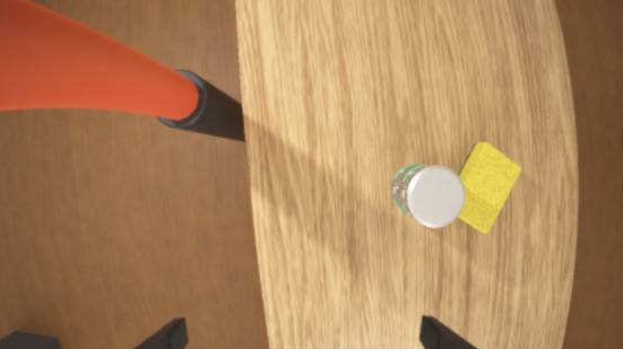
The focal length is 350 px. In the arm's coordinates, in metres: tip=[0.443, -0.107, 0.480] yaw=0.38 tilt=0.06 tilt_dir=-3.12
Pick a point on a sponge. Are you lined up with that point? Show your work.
Sponge: at (485, 184)
Spot straight below the gripper: (317, 206)
Error right in the image: about 0.241 m
Error up in the image: about 0.036 m
Image right, in the arm's axes = (cos(yaw), sin(yaw)) = (cos(0.38), sin(0.38)) = (0.929, 0.371)
Image up, in the arm's axes = (-sin(yaw), cos(yaw)) = (-0.371, 0.929)
Move = error right * image right + error up * image up = 0.241 * (0.929, 0.371) + 0.036 * (-0.371, 0.929) = (0.211, 0.123) m
New position = tip + move = (0.443, -0.107) + (0.211, 0.123) = (0.654, 0.016) m
Distance to move = sqrt(0.211^2 + 0.123^2) = 0.244 m
Lined up (within 0.02 m)? 0.244 >= 0.02, so no
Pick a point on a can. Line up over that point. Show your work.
Can: at (429, 193)
Spot straight below the gripper: (317, 206)
Error right in the image: about 0.132 m
Error up in the image: about 0.029 m
Image right, in the arm's axes = (cos(yaw), sin(yaw)) = (cos(0.38), sin(0.38)) = (0.929, 0.371)
Image up, in the arm's axes = (-sin(yaw), cos(yaw)) = (-0.371, 0.929)
Move = error right * image right + error up * image up = 0.132 * (0.929, 0.371) + 0.029 * (-0.371, 0.929) = (0.112, 0.076) m
New position = tip + move = (0.443, -0.107) + (0.112, 0.076) = (0.555, -0.031) m
Distance to move = sqrt(0.112^2 + 0.076^2) = 0.135 m
Already lined up (within 0.02 m)? 0.135 >= 0.02, so no
